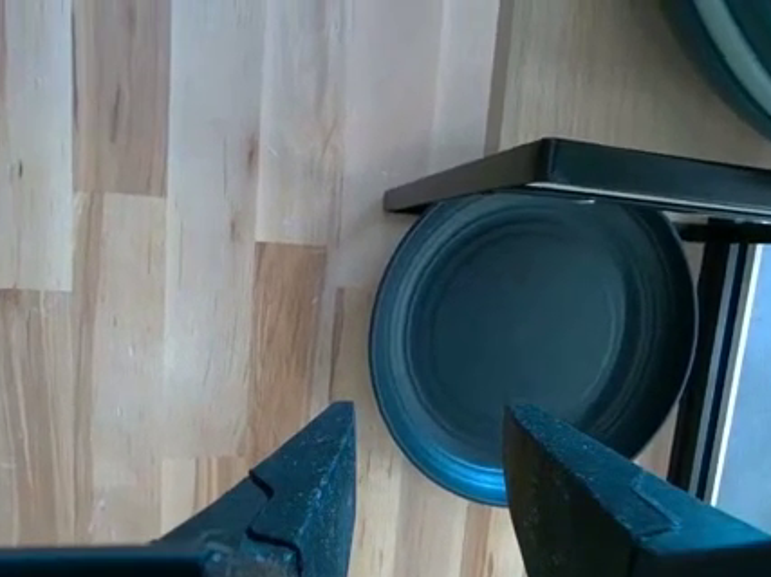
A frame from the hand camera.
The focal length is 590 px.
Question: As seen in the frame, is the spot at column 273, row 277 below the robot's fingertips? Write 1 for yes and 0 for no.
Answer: 0.

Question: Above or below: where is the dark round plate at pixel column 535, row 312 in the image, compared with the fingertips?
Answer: Above.

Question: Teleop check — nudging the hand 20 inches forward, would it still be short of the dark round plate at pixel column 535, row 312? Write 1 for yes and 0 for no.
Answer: 0

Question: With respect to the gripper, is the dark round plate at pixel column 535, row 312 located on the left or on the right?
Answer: Right.

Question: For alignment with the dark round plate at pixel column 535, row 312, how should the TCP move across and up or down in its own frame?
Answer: Right: 3.2 inches, down: 2.3 inches.

